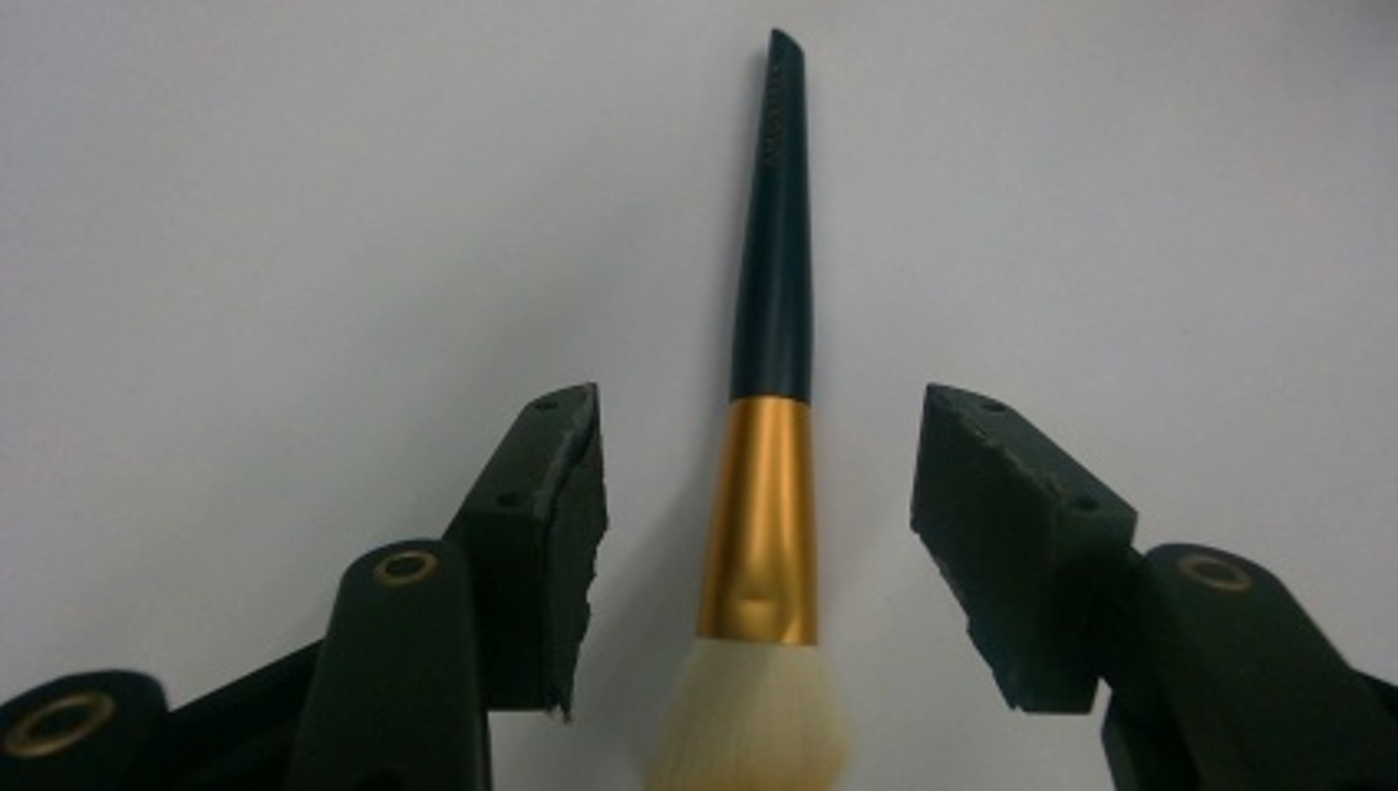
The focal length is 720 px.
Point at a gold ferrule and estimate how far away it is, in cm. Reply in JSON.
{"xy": [759, 568], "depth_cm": 13.3}
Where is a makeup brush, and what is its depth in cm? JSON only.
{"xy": [753, 733], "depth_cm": 12.2}
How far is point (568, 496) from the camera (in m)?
0.081
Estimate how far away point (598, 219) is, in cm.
17.6
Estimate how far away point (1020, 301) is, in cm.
17.1
